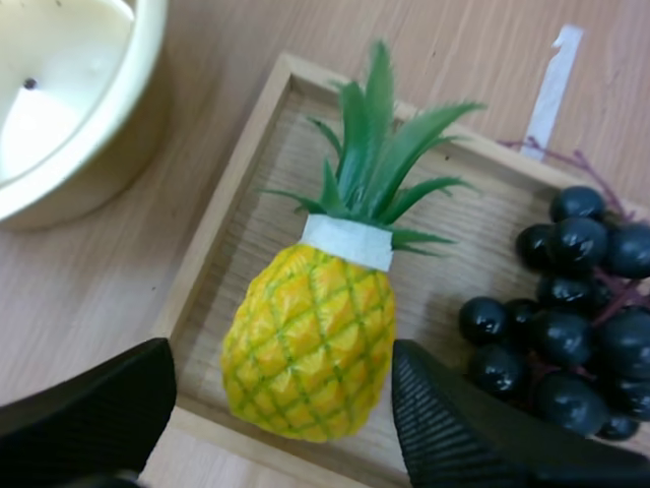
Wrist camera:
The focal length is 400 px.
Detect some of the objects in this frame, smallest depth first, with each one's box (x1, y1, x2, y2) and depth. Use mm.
cream metal bowl: [0, 0, 168, 229]; 116 mm
yellow toy pineapple: [221, 43, 479, 442]; 118 mm
white tape strip: [301, 215, 393, 272]; 125 mm
black grape bunch: [458, 151, 650, 441]; 137 mm
wooden tray: [156, 55, 578, 488]; 178 mm
white tape strip: [521, 24, 583, 160]; 205 mm

